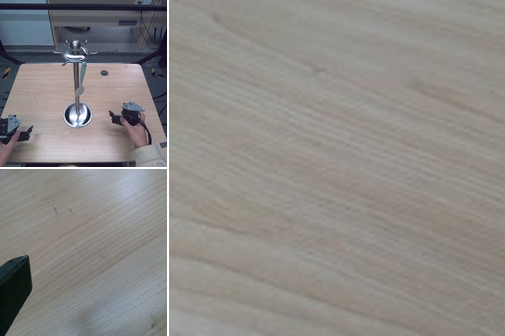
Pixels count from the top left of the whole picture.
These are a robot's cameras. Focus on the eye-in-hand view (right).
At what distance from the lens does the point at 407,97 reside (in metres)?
0.242

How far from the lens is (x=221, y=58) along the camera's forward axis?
0.850 feet

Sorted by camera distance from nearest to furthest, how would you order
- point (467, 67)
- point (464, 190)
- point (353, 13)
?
point (464, 190)
point (467, 67)
point (353, 13)

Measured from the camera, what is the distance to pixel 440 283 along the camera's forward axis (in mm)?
180

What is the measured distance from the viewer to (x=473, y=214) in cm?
20.0

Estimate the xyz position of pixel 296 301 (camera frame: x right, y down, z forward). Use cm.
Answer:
(-1.1, 3.6, 17.5)

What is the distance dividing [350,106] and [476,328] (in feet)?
0.326

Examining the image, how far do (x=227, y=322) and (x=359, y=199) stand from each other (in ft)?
0.191

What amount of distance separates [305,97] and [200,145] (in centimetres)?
4.3

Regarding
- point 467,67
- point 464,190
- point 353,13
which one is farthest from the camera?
point 353,13

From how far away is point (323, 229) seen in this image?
0.195 m

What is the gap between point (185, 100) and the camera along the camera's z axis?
0.785 feet

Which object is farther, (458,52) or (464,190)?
(458,52)

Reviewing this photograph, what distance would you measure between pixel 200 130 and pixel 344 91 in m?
0.055

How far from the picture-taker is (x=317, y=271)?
18.3cm

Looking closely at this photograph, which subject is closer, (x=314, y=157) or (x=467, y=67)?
(x=314, y=157)

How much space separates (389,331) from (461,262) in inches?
1.27

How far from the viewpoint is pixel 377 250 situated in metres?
0.189

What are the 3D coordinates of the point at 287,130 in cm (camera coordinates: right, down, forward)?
(-1.7, -1.2, 22.8)

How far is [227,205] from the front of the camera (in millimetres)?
201

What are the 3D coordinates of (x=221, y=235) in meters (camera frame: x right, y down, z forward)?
(-0.034, 0.020, 0.192)
